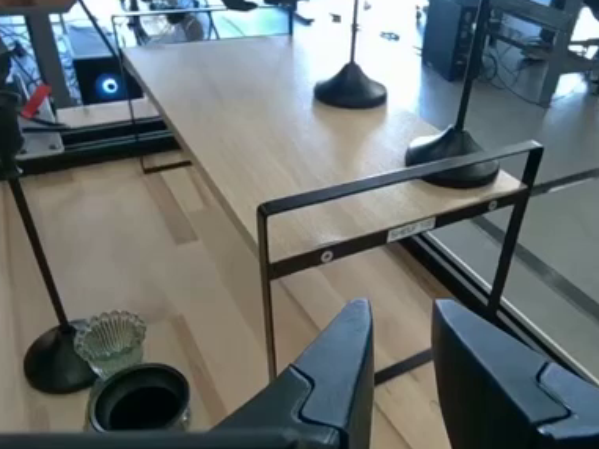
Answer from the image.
**Question:** Turning the camera which way, left or right, would succeed in moving the black cup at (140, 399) toward the centre of the frame?
**Answer:** left

**Question:** Which direction, left or right, do you sweep the black cup to get it closer to the gripper, as the camera sees it?
**Answer:** right

